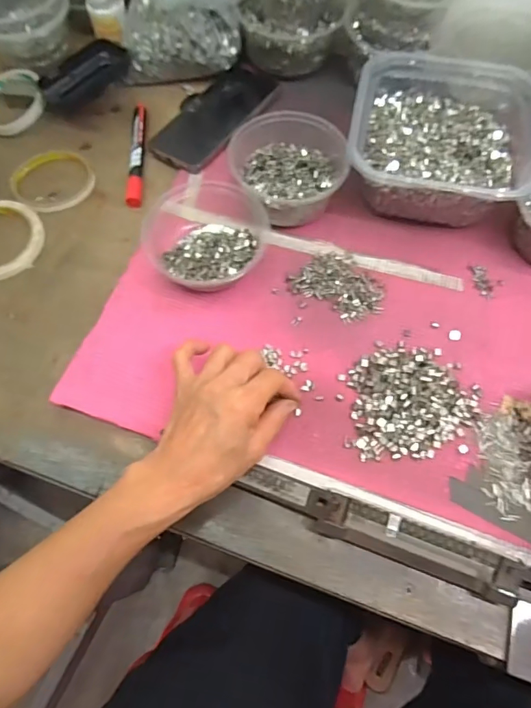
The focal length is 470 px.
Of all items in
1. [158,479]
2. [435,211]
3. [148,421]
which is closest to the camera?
[158,479]

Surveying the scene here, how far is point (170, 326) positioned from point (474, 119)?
0.378 m

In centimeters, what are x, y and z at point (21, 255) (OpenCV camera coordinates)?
(-24.6, -9.9, 47.2)

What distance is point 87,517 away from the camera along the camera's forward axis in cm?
32.6

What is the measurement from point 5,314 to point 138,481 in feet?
0.787

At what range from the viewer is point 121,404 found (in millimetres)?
403

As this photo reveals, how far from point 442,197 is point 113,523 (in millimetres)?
389

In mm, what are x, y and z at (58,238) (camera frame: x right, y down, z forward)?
(-216, -121, 488)

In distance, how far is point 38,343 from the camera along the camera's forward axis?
1.447 ft

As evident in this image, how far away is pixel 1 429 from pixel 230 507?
21.1 cm

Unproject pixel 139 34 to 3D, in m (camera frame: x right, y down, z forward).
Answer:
(-0.146, -0.372, 0.545)

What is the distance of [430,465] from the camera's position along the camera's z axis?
0.377 m

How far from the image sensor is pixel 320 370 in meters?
0.413

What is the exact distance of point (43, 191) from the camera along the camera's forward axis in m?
0.516

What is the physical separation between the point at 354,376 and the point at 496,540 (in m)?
0.165

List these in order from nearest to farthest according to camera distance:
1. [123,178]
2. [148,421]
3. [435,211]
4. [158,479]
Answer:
1. [158,479]
2. [148,421]
3. [435,211]
4. [123,178]

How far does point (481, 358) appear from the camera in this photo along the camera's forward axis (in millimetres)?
418

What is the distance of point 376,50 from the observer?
0.517m

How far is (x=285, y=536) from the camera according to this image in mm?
368

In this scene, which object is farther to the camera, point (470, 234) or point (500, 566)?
point (470, 234)

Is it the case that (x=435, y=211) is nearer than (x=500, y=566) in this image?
No

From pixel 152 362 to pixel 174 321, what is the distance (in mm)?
43
